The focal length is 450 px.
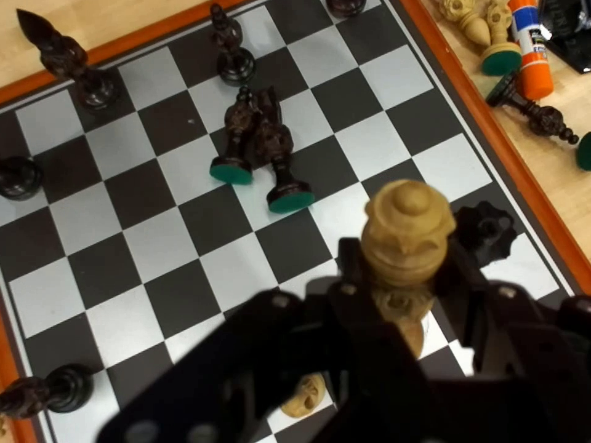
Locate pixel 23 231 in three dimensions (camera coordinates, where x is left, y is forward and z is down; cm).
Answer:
(18.3, 31.7, 0.6)

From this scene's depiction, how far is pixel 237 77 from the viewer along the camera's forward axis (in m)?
0.322

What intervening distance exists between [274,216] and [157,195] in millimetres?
82

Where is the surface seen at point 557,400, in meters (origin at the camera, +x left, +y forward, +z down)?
(-0.045, 0.076, 0.031)

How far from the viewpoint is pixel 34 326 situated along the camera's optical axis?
0.985 ft

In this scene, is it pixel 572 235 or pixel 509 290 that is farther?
pixel 572 235

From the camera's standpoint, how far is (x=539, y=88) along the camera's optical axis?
316 mm

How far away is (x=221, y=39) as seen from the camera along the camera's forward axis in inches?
11.26

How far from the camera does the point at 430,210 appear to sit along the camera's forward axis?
14.0 cm

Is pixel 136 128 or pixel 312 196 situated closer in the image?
pixel 312 196

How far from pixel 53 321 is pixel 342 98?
24.4 centimetres

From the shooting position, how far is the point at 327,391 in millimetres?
274

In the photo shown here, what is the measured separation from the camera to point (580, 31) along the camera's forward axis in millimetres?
336

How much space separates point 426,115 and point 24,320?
0.301 meters

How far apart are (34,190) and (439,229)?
0.940 ft

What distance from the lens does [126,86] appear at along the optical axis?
1.103ft

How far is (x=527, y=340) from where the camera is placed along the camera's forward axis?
0.311 feet

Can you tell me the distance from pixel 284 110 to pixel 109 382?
212 millimetres

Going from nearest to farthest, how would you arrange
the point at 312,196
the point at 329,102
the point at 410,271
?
the point at 410,271 < the point at 312,196 < the point at 329,102

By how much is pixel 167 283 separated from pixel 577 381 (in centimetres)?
25.7

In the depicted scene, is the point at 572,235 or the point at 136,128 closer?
the point at 572,235

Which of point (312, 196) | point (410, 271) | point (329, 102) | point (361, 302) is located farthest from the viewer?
point (329, 102)

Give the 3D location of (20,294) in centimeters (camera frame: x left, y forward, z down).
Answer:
(17.9, 30.6, 4.8)
